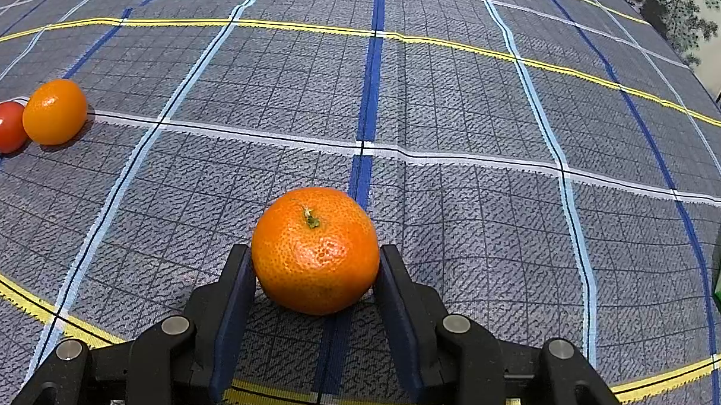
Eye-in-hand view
Pushing the red tomato located at [5, 133] to the mandarin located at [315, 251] moves it, in depth from the camera, closer
If the red tomato located at [5, 133] were picked up and set down at the mandarin, it would have traveled across the image to the right.
The red tomato located at [5, 133] is the target; the vertical direction the mandarin needs to travel in the image is up.
